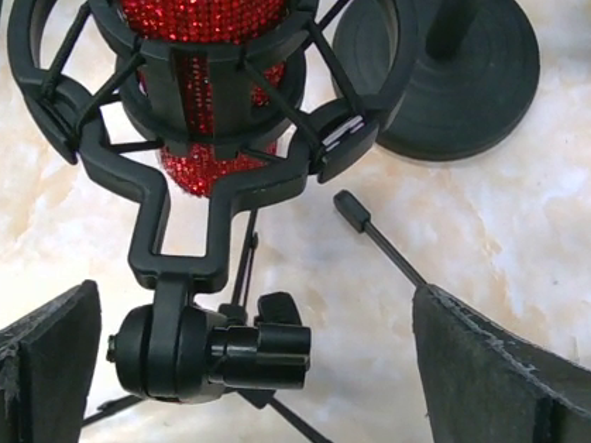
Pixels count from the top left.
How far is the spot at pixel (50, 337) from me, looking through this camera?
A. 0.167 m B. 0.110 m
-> B
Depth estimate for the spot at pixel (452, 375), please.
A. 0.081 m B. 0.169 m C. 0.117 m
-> C
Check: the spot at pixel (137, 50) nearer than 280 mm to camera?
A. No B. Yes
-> B
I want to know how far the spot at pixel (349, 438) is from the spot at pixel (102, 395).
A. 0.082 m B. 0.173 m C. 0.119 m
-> C
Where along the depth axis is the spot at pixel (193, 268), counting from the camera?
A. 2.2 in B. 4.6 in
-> B
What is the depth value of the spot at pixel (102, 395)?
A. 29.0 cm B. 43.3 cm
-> A
